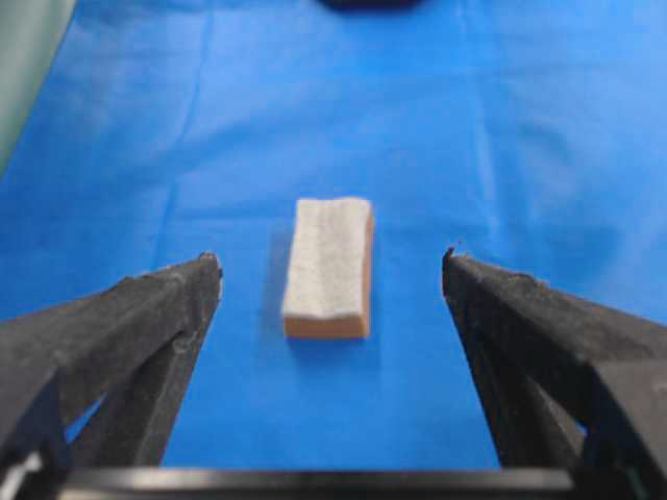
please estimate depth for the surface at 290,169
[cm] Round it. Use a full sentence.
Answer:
The surface at 290,169 sits 56 cm from the camera.
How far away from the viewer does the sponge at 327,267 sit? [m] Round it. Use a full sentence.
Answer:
Seen from the camera, the sponge at 327,267 lies at a depth of 0.46 m.
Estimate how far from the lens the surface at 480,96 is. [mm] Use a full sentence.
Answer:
In this image, the depth of the surface at 480,96 is roughly 593 mm.
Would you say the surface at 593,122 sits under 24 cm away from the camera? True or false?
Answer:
false
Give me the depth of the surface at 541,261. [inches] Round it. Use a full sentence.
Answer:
From the viewpoint of this photo, the surface at 541,261 is 19 in away.
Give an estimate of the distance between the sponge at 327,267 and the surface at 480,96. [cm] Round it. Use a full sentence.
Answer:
The distance separating the sponge at 327,267 and the surface at 480,96 is roughly 25 cm.
